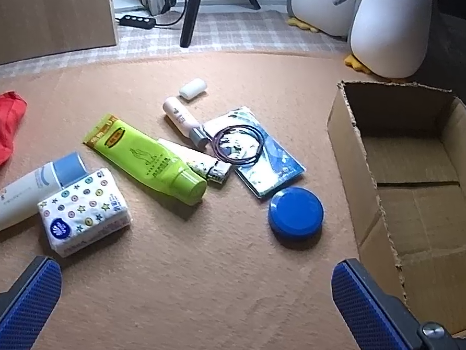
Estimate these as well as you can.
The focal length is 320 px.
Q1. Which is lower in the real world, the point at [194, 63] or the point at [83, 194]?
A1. the point at [194, 63]

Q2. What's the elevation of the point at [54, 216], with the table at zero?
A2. 2.9 cm

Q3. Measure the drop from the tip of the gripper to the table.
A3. 13.5 cm

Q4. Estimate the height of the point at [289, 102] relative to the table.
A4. 0.0 cm

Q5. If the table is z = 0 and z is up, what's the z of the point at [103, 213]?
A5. 2.7 cm

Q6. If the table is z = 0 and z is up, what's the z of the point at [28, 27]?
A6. 5.7 cm

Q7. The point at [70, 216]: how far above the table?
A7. 2.9 cm

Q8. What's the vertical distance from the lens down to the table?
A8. 25.9 cm

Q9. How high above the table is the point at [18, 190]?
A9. 2.8 cm

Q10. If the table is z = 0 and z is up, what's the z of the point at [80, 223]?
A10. 2.8 cm

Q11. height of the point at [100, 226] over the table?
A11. 2.0 cm

